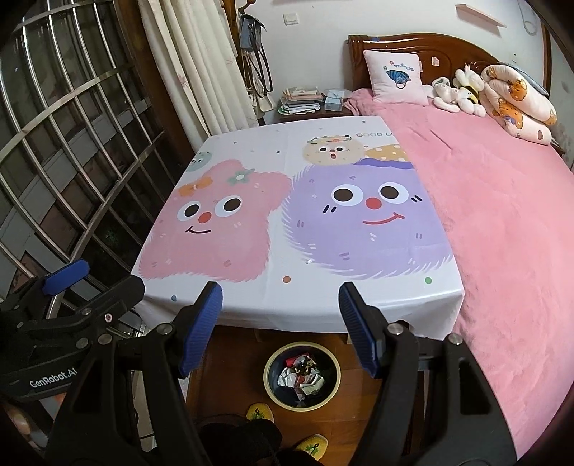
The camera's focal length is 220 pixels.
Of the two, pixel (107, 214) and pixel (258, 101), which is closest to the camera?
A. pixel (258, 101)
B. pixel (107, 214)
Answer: B. pixel (107, 214)
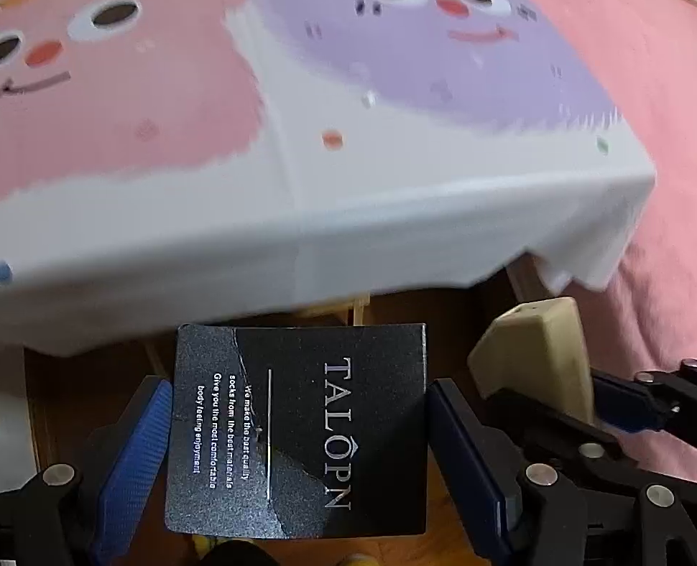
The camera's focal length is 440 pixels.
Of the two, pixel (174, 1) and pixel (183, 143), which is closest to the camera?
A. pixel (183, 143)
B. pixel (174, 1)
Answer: A. pixel (183, 143)
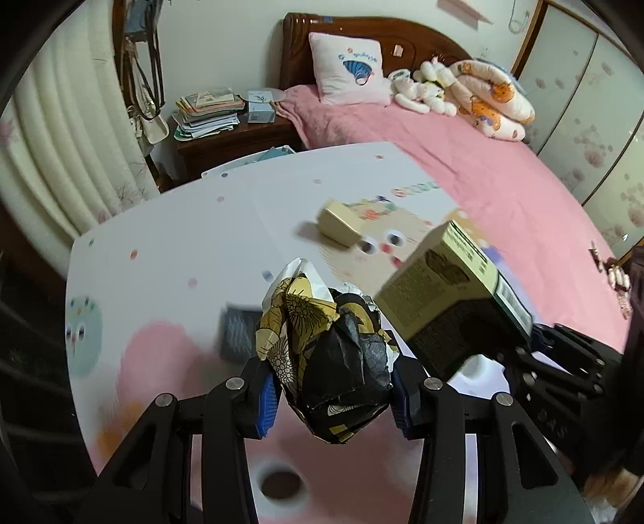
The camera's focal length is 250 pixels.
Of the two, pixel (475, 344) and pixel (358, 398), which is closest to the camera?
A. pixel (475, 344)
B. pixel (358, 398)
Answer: B. pixel (358, 398)
